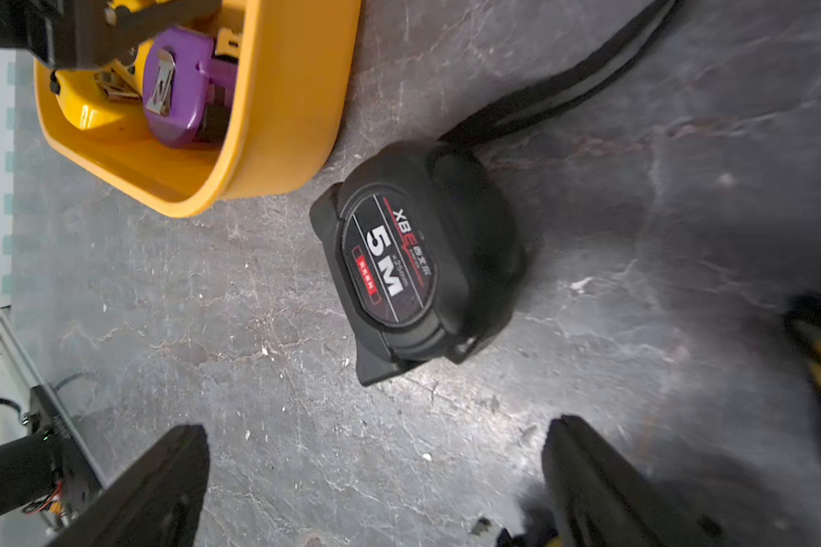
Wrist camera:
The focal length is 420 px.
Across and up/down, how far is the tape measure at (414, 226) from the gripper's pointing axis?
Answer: 0.4 inches to the right / 1.2 inches up.
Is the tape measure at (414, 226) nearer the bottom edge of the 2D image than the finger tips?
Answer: No.
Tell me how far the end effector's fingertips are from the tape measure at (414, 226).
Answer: About 2.3 inches.
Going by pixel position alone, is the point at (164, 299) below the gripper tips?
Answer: No.
